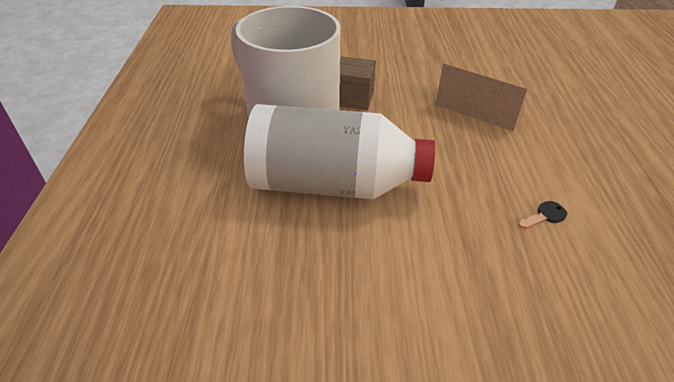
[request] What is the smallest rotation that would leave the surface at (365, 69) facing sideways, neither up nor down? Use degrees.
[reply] 90
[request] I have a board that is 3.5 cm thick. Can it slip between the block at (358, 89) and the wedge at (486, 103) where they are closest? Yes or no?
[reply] Yes.
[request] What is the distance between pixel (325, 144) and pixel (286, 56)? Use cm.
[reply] 7.3
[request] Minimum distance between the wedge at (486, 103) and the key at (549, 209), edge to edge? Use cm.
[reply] 8.9
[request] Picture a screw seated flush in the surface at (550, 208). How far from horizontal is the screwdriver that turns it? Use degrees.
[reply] 90
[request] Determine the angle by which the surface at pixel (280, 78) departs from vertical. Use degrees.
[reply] 0
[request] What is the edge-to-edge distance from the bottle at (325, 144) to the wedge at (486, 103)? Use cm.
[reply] 10.0
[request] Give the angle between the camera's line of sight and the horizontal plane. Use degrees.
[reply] 44
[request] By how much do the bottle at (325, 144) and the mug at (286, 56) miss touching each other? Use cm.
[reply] 0.5
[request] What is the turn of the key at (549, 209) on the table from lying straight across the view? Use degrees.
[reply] 26
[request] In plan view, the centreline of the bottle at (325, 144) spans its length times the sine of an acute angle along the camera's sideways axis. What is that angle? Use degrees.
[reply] 84
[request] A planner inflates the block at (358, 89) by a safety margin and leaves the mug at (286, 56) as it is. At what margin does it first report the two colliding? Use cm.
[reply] 0.4
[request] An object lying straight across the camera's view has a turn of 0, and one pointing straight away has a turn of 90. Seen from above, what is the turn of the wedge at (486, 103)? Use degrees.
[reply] 34
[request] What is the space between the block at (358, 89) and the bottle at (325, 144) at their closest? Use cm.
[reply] 7.3
